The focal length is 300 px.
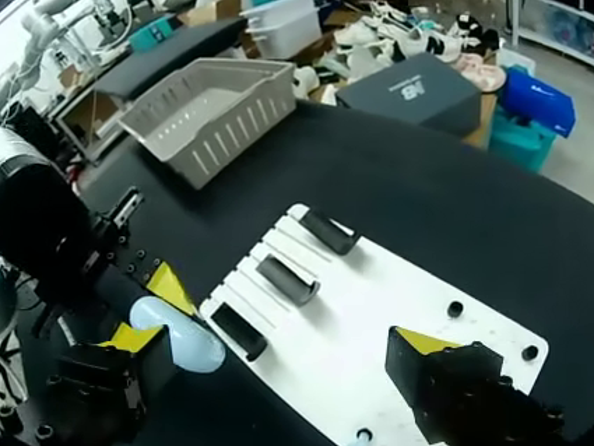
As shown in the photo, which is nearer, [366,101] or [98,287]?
[98,287]

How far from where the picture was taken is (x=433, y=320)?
0.213 metres

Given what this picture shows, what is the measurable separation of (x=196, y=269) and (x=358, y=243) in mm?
184

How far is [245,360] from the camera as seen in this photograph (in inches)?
9.41

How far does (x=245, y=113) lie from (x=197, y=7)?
2030 millimetres

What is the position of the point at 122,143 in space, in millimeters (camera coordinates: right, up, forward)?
(-1707, 790, 2460)

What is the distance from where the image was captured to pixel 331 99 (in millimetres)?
774

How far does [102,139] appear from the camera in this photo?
253.6cm

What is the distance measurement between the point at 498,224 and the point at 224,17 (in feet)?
7.091

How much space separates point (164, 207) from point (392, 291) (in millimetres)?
340

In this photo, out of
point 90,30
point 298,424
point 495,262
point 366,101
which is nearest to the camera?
point 298,424

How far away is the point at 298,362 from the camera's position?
0.225 m

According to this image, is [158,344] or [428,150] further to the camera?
[428,150]

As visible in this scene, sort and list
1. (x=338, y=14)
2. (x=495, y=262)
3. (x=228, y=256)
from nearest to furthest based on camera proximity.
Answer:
(x=495, y=262) → (x=228, y=256) → (x=338, y=14)

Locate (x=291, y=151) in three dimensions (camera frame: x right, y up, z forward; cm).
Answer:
(-0.7, 9.9, 40.0)

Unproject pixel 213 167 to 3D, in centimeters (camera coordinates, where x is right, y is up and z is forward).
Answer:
(-12.1, 8.1, 40.9)

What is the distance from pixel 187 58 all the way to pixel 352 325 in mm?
1274

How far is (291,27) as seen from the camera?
1.420 metres

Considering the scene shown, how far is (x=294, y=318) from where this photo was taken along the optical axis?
0.821ft

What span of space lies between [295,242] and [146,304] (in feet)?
0.599

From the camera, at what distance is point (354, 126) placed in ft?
1.302

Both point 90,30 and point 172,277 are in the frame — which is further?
point 90,30

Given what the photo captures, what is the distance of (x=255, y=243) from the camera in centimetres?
32.2
